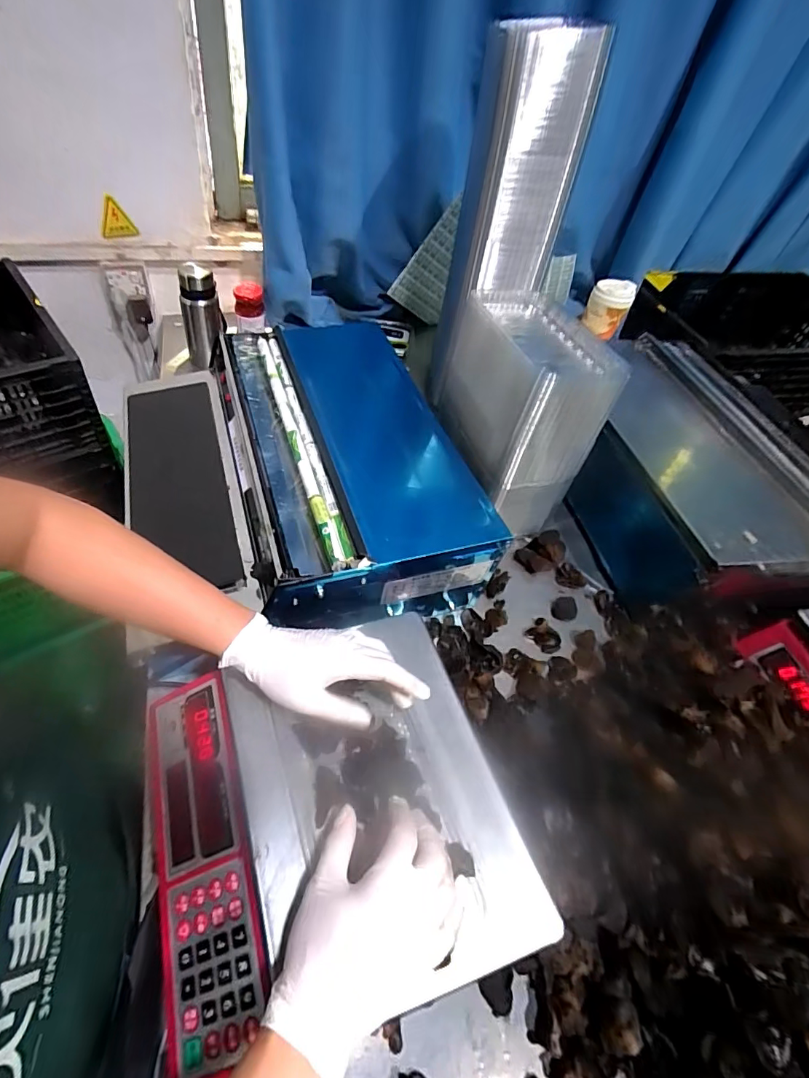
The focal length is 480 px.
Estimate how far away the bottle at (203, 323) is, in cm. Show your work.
Endpoints: (191, 262), (209, 369)
Physical size ≈ 21.6 cm
Size in the image = √((209 − 191)² + (369 − 262)²) = 109 px
Distance from the camera = focal length × physical size / size in the image = 480 × 21.6 / 109 = 95.1 cm
